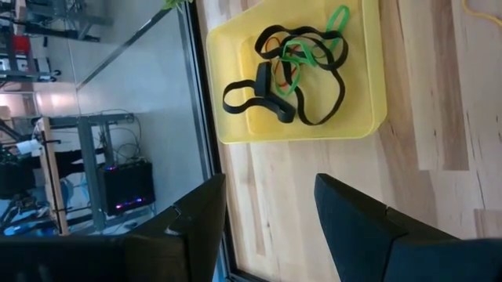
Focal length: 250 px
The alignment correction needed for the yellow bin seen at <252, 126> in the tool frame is 1in to the left and 3in down.
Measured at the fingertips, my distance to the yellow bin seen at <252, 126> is 14in.
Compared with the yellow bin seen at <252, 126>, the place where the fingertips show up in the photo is lower.
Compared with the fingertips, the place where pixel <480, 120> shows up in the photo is higher.
